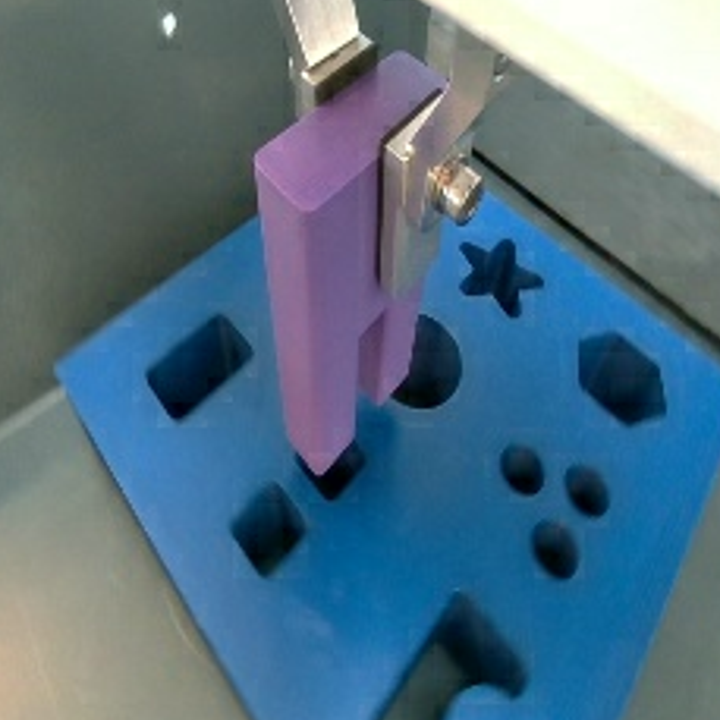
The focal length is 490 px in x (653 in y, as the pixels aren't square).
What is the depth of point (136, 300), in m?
0.287
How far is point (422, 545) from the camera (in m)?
0.185
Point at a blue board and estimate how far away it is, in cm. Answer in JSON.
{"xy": [523, 532], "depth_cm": 18.9}
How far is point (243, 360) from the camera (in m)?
0.240
